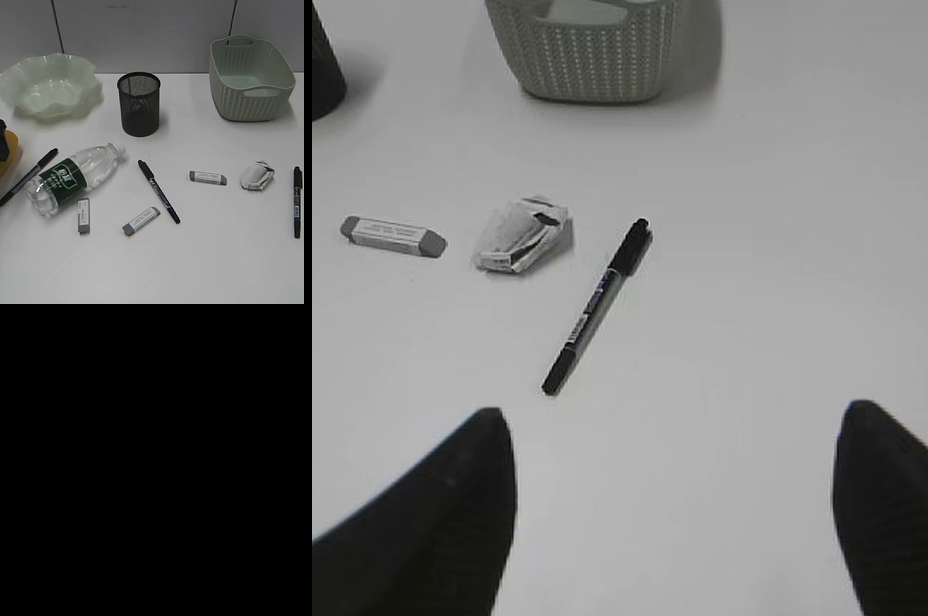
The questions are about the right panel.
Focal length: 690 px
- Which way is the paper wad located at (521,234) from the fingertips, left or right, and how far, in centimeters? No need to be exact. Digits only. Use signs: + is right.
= -9
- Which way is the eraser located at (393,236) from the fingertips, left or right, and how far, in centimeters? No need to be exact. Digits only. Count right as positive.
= -18
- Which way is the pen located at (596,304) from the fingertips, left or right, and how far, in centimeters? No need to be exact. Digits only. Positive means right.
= -5
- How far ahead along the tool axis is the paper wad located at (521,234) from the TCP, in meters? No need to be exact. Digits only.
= 0.32
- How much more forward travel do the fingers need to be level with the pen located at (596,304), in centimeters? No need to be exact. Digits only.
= 29
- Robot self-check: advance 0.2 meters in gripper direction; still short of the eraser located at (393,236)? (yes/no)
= Yes
